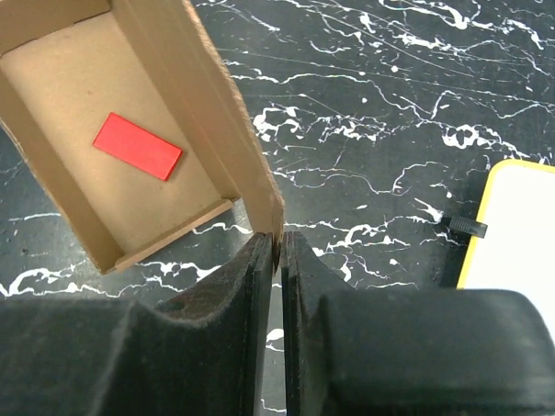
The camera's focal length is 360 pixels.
With scissors working up from the picture's bottom, which of the block seen at (138, 146) or the small black cap seen at (467, 225) do they reach first? -> the small black cap
After a pan to centre the block seen at (138, 146) that stops halfway, on which side of centre does the block seen at (138, 146) remain, right or left? -> left
If the image were rotated 180 degrees, which side of the small black cap seen at (467, 225) would the block seen at (138, 146) be on, left or right? -> right
Would at least one of these be false in the camera view: 'the small black cap seen at (467, 225) is left of the gripper', 'the gripper is right of the small black cap seen at (467, 225)'? -> yes
